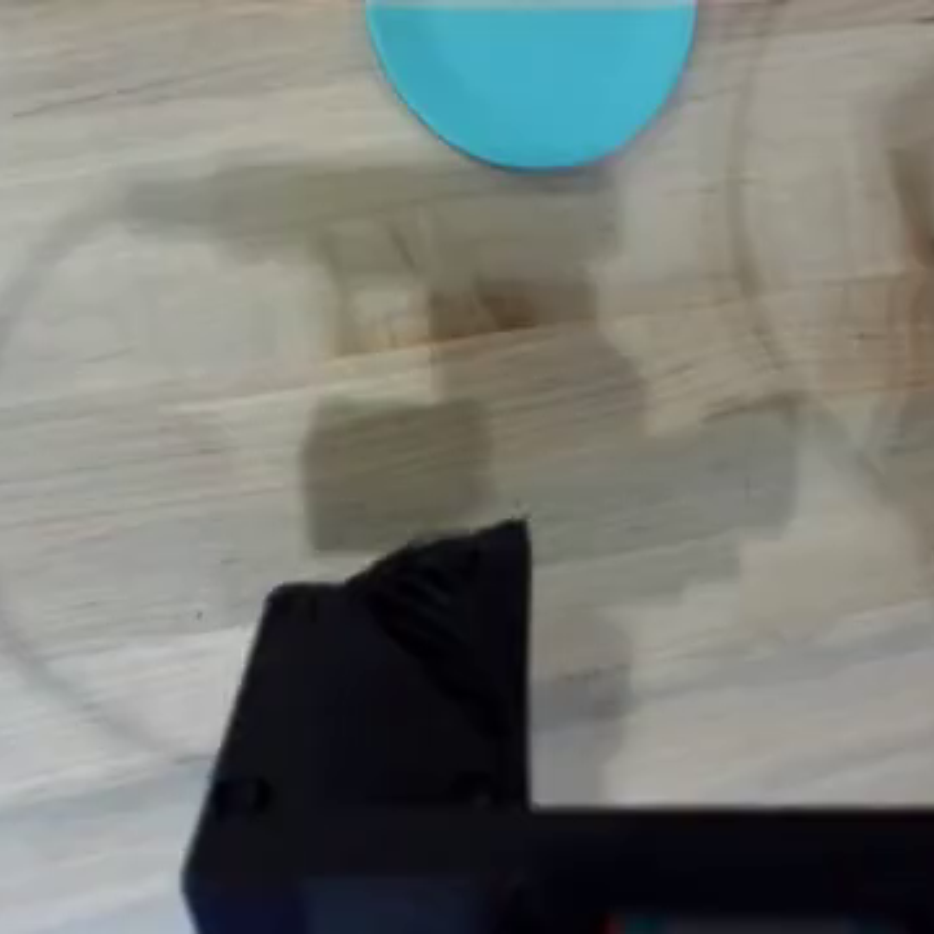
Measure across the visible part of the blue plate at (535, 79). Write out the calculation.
Real size ≈ 9.8 cm
Opposite edges: (393, 84), (673, 84)
Size in the image = 673 - 393 = 280 px
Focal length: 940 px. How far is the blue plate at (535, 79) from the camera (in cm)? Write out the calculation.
Depth = focal length · real size / size in the image = 940 · 9.8 / 280 = 32.9 cm
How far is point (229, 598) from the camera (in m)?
0.35
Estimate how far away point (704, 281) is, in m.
0.36
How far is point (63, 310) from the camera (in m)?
0.32
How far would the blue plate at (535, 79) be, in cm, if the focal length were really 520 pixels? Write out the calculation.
Depth = focal length · real size / size in the image = 520 · 9.8 / 280 = 18.2 cm
